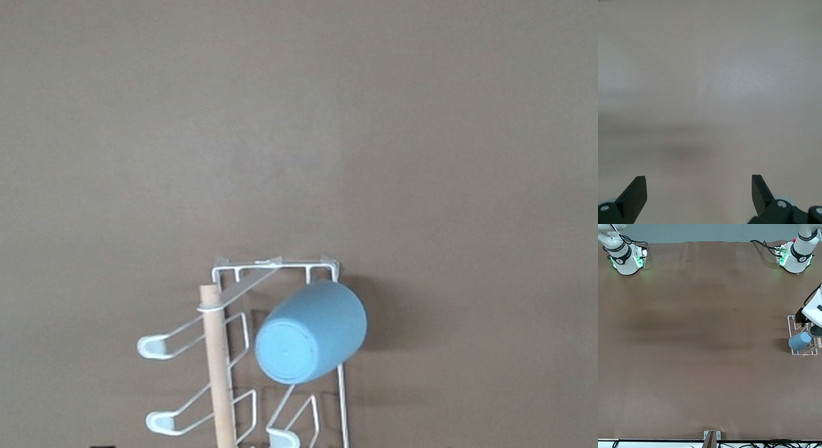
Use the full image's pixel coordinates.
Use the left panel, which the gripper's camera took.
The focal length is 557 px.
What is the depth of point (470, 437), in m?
0.570
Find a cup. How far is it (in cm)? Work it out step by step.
Pixel: (308, 332)
Edge pixels: (286, 300), (334, 367)
Apparent size = sqrt((334 - 286)^2 + (367 - 300)^2) = 82 px
Physical size ≈ 6.7 cm
Distance from the camera = focal length * physical size / apparent size = 557 * 6.7 / 82 = 45.5 cm
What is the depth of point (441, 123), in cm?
52.0
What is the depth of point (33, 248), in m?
0.643
